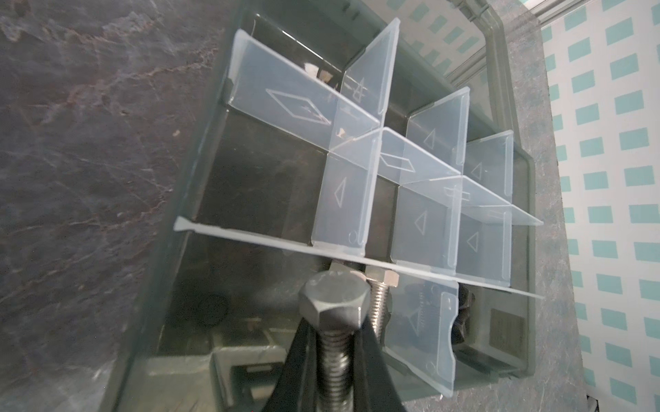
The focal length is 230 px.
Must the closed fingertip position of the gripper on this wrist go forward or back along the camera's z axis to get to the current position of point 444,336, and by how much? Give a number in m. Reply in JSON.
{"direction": "forward", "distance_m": 0.043}

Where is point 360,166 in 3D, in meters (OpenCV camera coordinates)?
(0.014, -0.016, 0.121)

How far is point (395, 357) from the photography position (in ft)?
0.538

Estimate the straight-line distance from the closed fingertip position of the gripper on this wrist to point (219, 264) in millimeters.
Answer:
70

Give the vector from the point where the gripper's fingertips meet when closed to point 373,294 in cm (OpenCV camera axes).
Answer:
(2.7, 0.9, 6.1)

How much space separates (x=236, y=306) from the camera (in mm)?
126

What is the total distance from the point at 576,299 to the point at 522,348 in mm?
408

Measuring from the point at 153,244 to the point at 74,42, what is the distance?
0.297ft

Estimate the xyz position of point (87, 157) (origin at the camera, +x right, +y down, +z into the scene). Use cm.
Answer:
(-10.9, -1.7, 10.1)

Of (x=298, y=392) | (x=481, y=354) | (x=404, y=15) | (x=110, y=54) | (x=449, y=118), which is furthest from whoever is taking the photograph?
(x=404, y=15)

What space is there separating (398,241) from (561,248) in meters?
0.436

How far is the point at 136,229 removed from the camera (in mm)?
108

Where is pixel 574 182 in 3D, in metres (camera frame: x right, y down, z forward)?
(0.482, -0.030, 0.463)

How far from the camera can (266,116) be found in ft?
0.435

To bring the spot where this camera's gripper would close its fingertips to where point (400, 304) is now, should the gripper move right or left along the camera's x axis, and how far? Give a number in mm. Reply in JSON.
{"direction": "right", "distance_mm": 49}

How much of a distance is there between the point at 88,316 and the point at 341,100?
0.140m

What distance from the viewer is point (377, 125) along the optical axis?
0.379 ft

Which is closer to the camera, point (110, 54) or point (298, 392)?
point (298, 392)

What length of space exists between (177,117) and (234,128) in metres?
0.028

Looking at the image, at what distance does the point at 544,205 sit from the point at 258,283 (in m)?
0.474

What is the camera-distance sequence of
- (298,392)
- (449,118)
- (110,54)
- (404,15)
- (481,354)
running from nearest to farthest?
(298,392) → (110,54) → (449,118) → (481,354) → (404,15)

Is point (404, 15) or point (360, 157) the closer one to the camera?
point (360, 157)

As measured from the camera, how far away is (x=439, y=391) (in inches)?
5.26

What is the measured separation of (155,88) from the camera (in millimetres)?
116

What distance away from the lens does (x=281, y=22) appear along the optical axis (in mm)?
145

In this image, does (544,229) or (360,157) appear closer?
(360,157)

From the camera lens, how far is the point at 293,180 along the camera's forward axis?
14.9 cm
